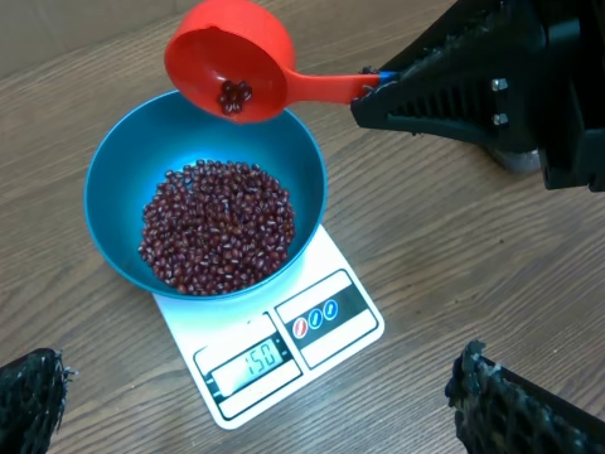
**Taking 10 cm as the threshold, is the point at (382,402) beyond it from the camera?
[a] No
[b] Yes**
b

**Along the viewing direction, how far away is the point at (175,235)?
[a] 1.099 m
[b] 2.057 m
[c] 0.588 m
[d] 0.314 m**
d

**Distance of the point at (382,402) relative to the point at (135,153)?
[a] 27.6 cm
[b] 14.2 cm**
a

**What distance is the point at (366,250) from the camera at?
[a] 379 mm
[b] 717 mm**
a

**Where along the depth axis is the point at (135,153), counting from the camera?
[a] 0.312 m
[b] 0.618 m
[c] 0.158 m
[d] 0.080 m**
a

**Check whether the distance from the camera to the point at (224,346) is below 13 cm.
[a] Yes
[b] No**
b

